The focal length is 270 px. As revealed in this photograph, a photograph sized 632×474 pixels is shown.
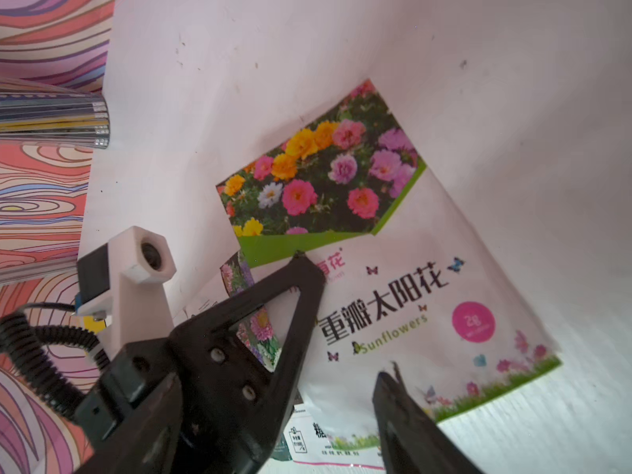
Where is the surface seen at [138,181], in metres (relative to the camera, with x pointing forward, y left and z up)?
(0.365, 0.268, 0.078)

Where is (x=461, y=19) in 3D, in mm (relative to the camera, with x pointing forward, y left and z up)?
(127, -63, 89)

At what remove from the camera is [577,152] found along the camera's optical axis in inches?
4.52

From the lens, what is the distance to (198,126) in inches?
10.03

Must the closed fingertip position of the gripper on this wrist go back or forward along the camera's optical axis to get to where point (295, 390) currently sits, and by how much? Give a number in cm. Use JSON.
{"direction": "forward", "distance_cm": 3.5}

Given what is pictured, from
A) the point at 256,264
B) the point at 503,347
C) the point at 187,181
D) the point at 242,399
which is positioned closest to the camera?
the point at 242,399

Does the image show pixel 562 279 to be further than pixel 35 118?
No

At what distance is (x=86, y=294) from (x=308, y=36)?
0.204 meters

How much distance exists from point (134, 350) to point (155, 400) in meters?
0.051

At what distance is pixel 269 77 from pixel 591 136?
0.562 ft

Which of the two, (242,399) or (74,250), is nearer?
(242,399)

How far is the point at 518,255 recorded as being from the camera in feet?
0.426

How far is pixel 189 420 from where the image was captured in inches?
4.28

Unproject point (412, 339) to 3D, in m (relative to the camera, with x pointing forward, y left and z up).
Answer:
(0.147, -0.049, -0.050)

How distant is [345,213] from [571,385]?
0.386 ft

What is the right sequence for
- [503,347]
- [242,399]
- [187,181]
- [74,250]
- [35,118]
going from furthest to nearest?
[74,250] → [35,118] → [187,181] → [503,347] → [242,399]

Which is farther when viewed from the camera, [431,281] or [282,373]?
[431,281]

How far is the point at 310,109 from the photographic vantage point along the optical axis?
0.574 ft

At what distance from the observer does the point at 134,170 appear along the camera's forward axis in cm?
36.6

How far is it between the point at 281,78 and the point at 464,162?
12.8cm

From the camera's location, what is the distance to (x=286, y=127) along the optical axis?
0.188 meters

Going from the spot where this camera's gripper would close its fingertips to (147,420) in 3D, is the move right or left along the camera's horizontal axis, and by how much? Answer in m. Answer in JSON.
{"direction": "left", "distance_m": 0.031}

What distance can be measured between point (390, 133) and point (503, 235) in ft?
0.227

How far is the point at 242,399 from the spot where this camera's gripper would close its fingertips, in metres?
0.035

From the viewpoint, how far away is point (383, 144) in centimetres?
15.0

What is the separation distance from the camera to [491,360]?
139 millimetres

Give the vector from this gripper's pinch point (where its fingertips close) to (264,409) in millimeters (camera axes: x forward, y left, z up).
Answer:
(21, 11, -21)
